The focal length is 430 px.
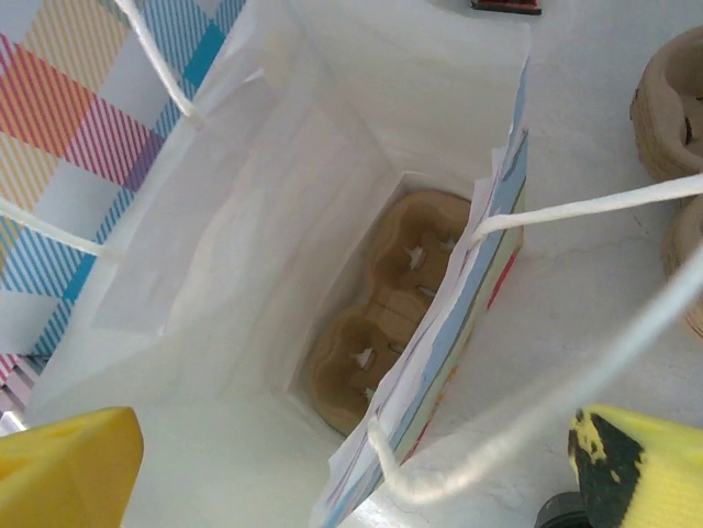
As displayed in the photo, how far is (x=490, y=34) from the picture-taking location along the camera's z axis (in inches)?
5.66

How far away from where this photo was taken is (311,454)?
0.946ft

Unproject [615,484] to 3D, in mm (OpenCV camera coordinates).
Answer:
(49, 40, 78)

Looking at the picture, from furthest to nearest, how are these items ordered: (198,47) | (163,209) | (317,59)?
(198,47)
(317,59)
(163,209)

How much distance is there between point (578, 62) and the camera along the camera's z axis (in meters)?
0.386

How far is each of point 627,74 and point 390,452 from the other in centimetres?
40.2

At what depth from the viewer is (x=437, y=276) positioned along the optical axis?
388 mm

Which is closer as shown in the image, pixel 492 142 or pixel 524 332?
pixel 492 142

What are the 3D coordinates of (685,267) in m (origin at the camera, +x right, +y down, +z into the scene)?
(0.204, 0.001, 0.257)

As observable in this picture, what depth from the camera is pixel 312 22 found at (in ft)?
0.645

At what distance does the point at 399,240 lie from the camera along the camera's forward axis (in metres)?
0.374

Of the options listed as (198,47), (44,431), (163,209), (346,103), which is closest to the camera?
(44,431)

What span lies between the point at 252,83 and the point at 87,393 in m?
0.154

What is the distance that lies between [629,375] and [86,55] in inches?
24.65

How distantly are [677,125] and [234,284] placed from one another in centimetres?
29.7

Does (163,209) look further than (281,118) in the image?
No

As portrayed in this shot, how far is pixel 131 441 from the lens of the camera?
0.091 metres

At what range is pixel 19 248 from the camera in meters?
0.515

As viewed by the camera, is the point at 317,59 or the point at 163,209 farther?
the point at 317,59

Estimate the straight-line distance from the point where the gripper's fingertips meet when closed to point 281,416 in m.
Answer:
0.246

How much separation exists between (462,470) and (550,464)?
0.067 metres

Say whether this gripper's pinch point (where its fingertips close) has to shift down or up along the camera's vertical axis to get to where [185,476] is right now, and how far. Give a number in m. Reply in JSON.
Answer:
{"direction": "down", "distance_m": 0.062}

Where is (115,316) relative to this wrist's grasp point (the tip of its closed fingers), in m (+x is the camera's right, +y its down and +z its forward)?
(-0.102, -0.013, 0.094)

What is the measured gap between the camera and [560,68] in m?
0.391

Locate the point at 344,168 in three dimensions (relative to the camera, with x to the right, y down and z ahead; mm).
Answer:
(-1, -66, 296)

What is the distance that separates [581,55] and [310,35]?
0.991ft

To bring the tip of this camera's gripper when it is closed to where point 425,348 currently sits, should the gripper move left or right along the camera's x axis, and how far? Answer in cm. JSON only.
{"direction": "right", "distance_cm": 2.2}
